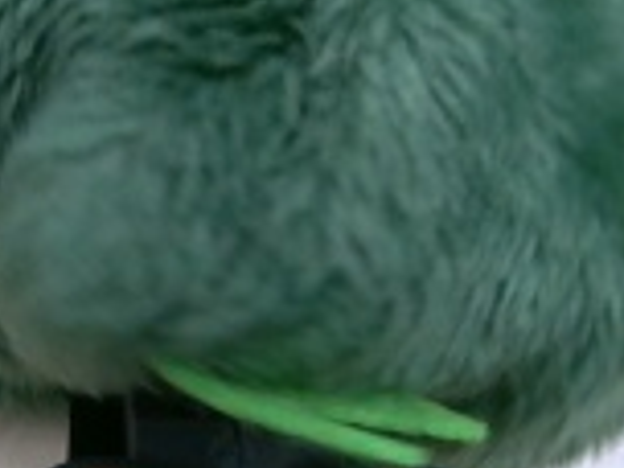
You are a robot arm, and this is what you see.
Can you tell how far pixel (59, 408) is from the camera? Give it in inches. Its depth is about 3.6 inches.
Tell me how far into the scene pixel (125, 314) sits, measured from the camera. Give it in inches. The camera is 2.8 inches from pixel (125, 314).
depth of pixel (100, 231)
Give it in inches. Somewhere near 2.8 inches.
